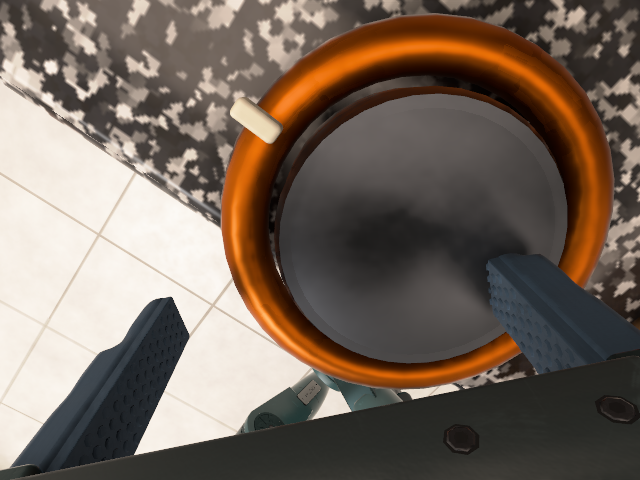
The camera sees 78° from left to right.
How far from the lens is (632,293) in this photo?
16.0 centimetres

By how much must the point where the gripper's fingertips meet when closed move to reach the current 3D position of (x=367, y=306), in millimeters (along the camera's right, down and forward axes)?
(16, 4, -26)

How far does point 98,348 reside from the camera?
4.128 feet

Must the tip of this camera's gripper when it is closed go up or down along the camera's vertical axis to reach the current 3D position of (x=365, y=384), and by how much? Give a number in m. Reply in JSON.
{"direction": "down", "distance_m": 0.036}

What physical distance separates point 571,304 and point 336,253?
0.06 meters

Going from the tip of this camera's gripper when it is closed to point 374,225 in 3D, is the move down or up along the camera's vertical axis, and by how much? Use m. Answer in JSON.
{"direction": "up", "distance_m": 0.022}

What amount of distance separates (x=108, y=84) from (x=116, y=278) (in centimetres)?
117.9

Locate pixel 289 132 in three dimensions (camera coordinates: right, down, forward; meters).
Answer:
(-0.009, -0.031, 0.115)

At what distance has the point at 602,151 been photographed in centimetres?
11.5

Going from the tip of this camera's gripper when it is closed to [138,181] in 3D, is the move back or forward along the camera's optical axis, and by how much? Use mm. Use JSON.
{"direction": "forward", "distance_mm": 916}

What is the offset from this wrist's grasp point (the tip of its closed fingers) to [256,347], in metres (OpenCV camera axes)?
(-0.202, 0.325, 1.102)

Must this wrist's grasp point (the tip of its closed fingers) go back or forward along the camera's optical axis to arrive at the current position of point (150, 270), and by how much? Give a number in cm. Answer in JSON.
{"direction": "forward", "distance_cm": 100.9}

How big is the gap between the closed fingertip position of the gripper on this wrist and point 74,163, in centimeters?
113.5

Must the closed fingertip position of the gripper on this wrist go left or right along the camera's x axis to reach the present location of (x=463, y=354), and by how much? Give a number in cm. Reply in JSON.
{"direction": "right", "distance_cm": 5.3}

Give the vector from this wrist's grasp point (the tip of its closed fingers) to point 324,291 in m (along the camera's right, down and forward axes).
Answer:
(0.002, -0.001, -0.028)

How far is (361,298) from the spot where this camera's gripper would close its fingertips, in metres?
0.03

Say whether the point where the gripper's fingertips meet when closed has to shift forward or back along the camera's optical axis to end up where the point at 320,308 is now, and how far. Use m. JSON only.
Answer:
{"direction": "back", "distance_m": 0.025}

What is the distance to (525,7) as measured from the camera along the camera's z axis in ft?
0.41

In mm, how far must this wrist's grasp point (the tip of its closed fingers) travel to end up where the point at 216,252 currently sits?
1032

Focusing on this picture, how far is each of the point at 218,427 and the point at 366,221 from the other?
1.47m
